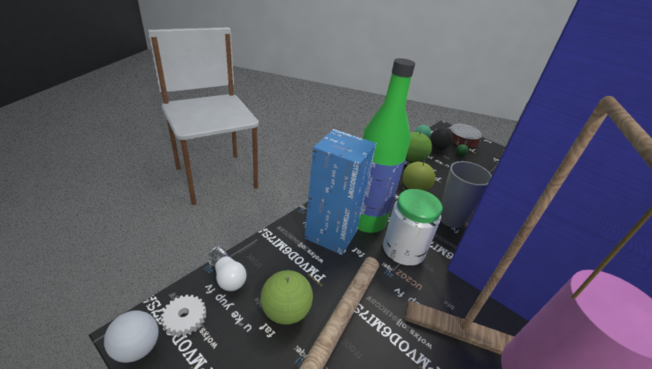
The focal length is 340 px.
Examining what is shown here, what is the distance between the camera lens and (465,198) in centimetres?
61.7

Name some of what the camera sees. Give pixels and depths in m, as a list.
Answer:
- gear [186, 322]: 0.450 m
- box [337, 189]: 0.513 m
- bottle [387, 148]: 0.527 m
- cup [463, 192]: 0.611 m

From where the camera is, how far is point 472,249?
534 millimetres

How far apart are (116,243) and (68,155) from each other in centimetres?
94.8

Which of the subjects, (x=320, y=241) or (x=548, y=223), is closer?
(x=548, y=223)

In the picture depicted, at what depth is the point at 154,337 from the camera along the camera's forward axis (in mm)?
410

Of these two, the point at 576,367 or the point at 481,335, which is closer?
the point at 576,367

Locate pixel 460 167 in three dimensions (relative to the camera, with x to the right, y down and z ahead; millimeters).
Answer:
(257, -33, 655)

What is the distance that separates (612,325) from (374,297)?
1.058 ft

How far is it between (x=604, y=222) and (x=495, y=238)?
0.131 meters

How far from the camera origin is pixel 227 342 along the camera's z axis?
0.446 m

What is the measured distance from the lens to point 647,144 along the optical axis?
0.214m

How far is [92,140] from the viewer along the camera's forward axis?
2402 mm

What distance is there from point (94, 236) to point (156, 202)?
0.345 metres

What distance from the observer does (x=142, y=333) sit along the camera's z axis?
396 millimetres

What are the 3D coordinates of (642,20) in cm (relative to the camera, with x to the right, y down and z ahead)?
(28.9, -15.0, 31.4)

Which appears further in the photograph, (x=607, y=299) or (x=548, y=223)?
(x=548, y=223)

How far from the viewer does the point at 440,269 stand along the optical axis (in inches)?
22.93
